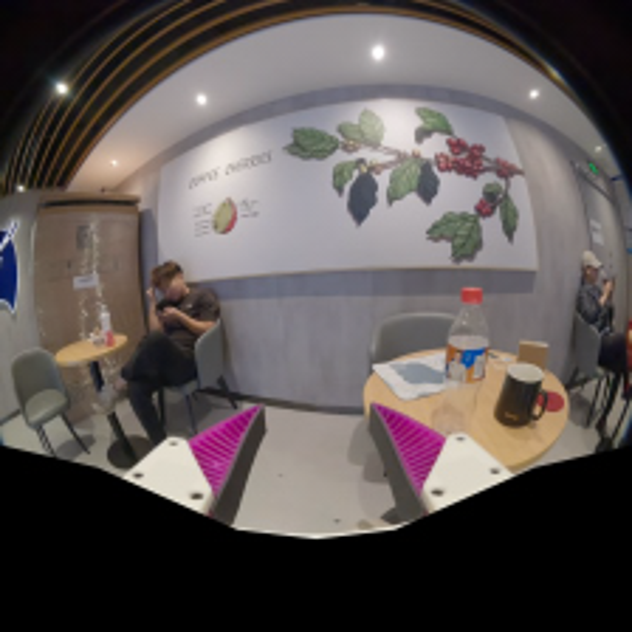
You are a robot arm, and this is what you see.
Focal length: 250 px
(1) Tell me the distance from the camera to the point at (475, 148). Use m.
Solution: about 1.07 meters
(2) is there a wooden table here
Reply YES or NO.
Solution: YES
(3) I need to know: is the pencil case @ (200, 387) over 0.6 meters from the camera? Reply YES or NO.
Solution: No pencil case in view, so I can't say.
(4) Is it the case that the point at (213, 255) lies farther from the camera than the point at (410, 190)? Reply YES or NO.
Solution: YES
